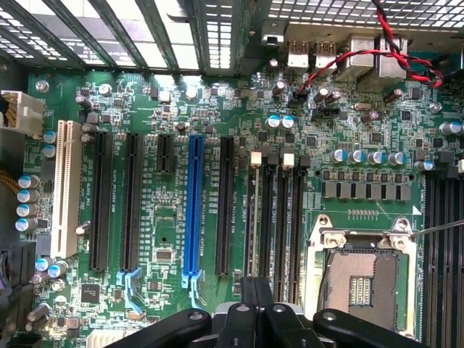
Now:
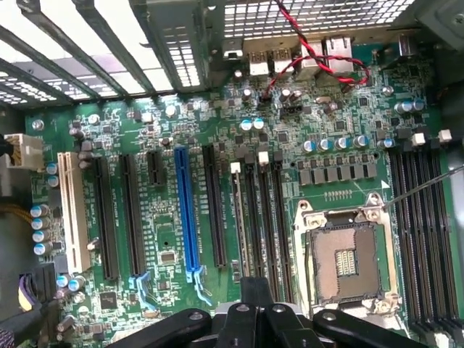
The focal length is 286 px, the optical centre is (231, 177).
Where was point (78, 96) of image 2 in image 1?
[92, 61]
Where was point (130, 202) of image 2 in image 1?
[132, 188]
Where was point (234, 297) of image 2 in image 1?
hidden
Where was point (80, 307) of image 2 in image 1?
[58, 297]
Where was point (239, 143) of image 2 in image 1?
[262, 140]
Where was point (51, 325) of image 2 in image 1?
[21, 312]
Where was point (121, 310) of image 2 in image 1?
[103, 306]
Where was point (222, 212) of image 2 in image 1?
[232, 214]
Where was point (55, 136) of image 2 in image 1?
[59, 102]
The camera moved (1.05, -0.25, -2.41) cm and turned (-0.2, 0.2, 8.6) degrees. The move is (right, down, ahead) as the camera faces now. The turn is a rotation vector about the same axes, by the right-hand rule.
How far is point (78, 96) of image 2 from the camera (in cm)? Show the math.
In image 1: (92, 61)
Lens distortion: small
Without the rotation = (92, 61) rotated by (0.2, -0.2, -8.6) degrees = (75, 82)
Parallax in y = 82 − 96 = -14 px
Pixels from centre = 82 − 177 = -95 px
Depth = (focal length × move down − pixels from centre × move ahead) / parallax = (286 × (-0.25) − (-95) × (-2.41)) / (-14) = (-71.5 − 228.95) / (-14) = -300.45 / (-14) = 21.5 cm
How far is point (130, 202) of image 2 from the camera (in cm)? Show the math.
In image 1: (132, 188)
Lens distortion: small
Without the rotation = (132, 188) rotated by (0.2, -0.2, -8.6) degrees = (134, 202)
Parallax in x = 134 − 130 = 4 px, too small to triangulate
Estimated depth ≈ 20.7 cm
